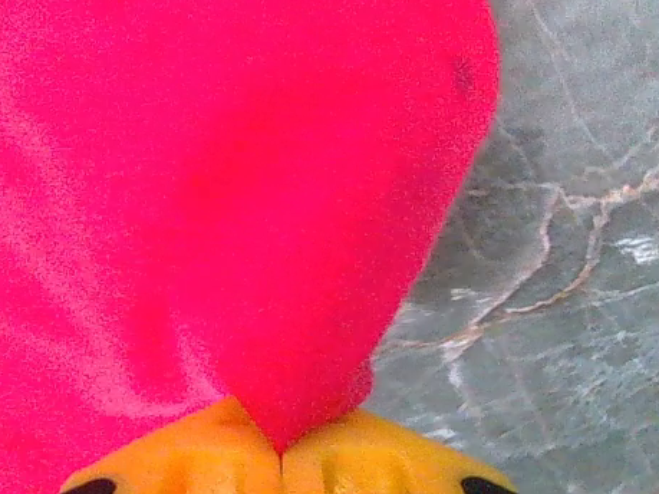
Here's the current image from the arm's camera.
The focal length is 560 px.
Point to the grey stone-patterned counter, then give the depth in m.
column 602, row 226, 0.106 m

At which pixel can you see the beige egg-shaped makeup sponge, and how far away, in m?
I can't spot any beige egg-shaped makeup sponge.

